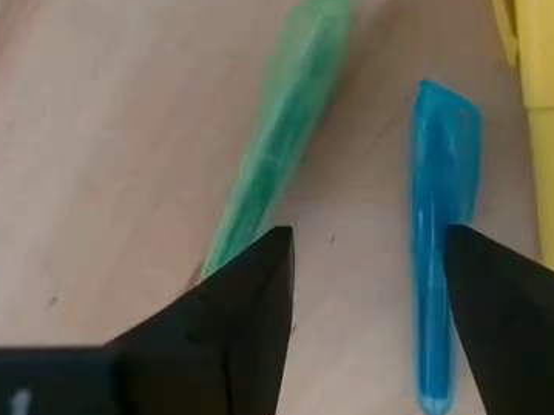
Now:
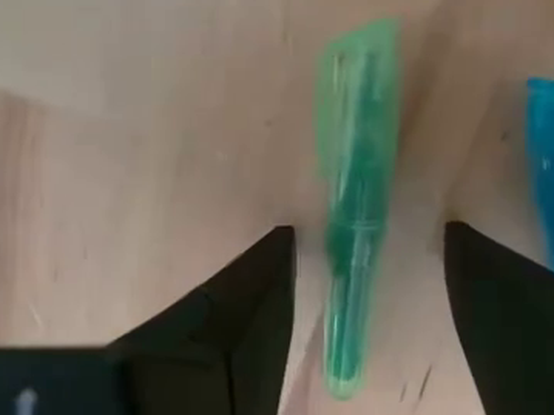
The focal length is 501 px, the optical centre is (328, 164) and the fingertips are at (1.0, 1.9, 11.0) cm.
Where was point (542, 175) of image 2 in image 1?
[418, 170]
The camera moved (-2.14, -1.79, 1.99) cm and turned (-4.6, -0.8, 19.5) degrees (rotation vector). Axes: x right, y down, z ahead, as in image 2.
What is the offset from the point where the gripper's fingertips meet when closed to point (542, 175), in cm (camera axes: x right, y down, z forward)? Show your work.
Same point in image 1: (418, 170)
Lens distortion: small
Corrected for the turn = (418, 170) rotated by (4.6, 0.8, -19.5) degrees = (416, 99)
Parallax in x = 416 − 542 = -126 px
Pixels from centre = 416 − 328 = 88 px
Depth = (focal length × move right − pixels from centre × move ahead) / parallax = (501 × (-2.14) − 88 × 1.99) / (-126) = (-1072.14 − 175.12) / (-126) = -1247.26 / (-126) = 9.9 cm
Right of the camera = (x − centre x) × depth / focal length = (542 − 328) × 9.9 / 501 = 4.2 cm
Down from the camera = (y − centre y) × depth / focal length = (175 − 164) × 9.9 / 501 = 0.2 cm
Offset = (right, down, depth) − fingertips = (4.2, 0.2, 9.9) − (1.0, 1.9, 11.0) = (3.2, -1.7, -1.1) cm
Would closing now pinch that exact spot? no
